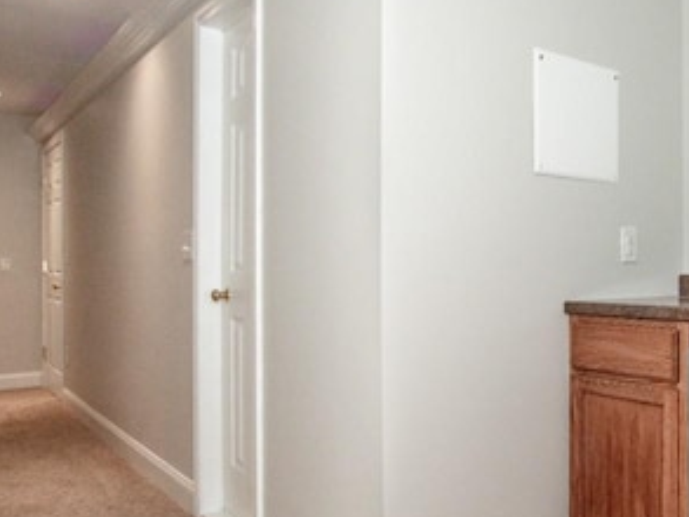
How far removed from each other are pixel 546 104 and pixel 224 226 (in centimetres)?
157

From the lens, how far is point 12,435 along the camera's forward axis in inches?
210

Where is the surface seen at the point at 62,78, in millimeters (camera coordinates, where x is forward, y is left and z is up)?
(5670, 1876, 1246)

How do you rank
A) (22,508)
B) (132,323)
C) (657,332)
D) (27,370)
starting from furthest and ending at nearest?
(27,370)
(132,323)
(22,508)
(657,332)

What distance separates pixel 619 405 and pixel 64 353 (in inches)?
196

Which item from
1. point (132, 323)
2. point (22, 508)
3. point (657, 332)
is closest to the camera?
point (657, 332)

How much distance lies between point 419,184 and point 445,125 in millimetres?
197

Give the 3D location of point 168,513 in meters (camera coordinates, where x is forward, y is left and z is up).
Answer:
(3.51, 0.73, -1.11)

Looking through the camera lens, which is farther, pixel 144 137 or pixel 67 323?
pixel 67 323

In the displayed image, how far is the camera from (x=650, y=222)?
263cm

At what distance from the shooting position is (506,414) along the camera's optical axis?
2260mm

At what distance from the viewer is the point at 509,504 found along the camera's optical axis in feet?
7.42

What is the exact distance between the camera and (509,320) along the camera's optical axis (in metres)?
2.25

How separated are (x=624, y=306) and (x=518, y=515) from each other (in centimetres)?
73

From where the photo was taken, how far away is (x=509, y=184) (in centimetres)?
225

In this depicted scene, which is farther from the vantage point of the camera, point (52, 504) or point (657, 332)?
point (52, 504)

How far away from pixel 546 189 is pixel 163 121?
2176 millimetres

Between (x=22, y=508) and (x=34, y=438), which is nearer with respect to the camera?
(x=22, y=508)

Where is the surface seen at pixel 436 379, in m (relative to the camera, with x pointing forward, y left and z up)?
(2.12, -0.27, -0.34)

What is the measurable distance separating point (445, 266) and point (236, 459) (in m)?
1.56

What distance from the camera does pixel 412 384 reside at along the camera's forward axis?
82.0 inches

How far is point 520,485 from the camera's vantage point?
229 centimetres

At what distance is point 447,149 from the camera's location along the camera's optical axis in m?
2.13
